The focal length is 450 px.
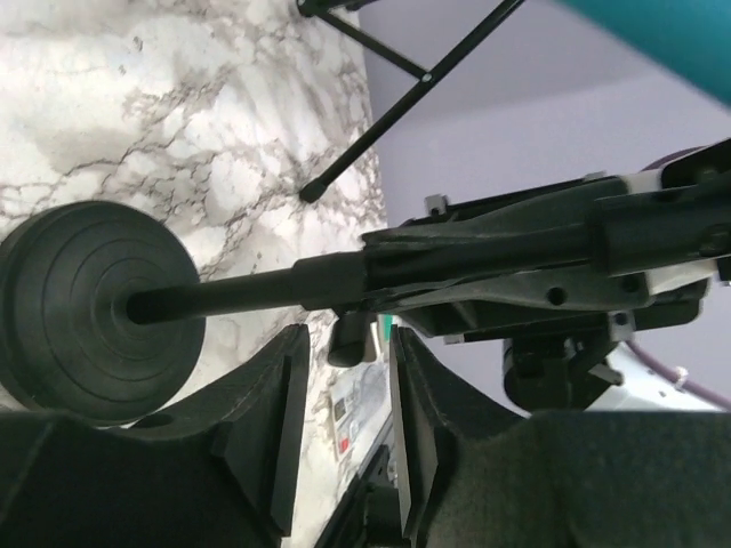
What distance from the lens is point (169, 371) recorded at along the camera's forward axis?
0.806ft

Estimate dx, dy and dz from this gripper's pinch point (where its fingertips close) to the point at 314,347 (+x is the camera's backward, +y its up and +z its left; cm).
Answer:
(-29.9, -4.9, 4.8)

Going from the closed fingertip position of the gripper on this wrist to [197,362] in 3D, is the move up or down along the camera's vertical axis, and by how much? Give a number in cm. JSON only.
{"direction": "down", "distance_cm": 3.5}

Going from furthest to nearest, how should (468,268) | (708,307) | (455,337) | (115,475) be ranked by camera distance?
(708,307), (455,337), (468,268), (115,475)

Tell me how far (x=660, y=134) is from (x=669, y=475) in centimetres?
72.0

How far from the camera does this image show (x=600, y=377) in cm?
29.9

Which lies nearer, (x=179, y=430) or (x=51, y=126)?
(x=179, y=430)

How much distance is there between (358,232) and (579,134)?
13.84 inches

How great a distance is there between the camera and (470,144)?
0.683m

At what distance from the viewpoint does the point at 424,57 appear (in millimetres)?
676

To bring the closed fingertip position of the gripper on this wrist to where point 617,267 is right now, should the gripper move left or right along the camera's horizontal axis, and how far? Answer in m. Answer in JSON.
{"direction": "right", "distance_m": 0.083}

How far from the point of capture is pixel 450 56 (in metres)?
0.393

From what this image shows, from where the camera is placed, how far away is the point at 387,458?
0.599m

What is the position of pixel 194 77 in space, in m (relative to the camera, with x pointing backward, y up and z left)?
(-0.310, 0.141, 0.122)

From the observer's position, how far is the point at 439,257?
0.161 m

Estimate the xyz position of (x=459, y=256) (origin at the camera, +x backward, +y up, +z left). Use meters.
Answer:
(-0.158, 0.008, -0.032)

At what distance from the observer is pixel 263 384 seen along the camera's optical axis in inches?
4.08

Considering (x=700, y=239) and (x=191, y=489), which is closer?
(x=191, y=489)

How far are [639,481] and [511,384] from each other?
0.987ft

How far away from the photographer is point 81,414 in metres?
0.196

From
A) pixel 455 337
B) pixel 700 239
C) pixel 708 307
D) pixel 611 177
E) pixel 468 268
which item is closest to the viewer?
pixel 700 239

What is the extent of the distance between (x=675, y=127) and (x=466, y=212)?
55.6 cm

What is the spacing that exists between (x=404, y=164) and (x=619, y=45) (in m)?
0.334

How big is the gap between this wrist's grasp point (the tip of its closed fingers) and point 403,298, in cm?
2.6

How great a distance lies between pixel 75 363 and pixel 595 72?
0.691 meters

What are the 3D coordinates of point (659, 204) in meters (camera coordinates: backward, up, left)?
(-0.130, 0.022, -0.085)

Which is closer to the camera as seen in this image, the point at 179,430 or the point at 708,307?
the point at 179,430
